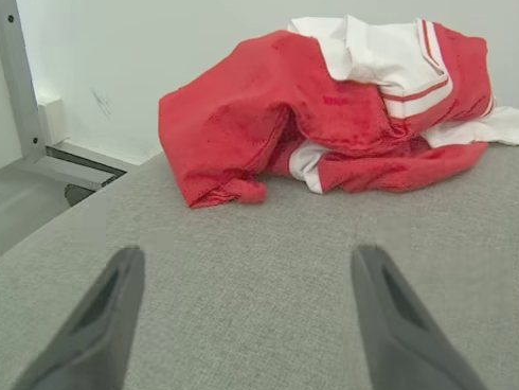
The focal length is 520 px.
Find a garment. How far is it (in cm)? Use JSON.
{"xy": [319, 106], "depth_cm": 35.1}
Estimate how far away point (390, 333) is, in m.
0.084
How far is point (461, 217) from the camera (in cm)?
33.2
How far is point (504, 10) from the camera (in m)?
0.616
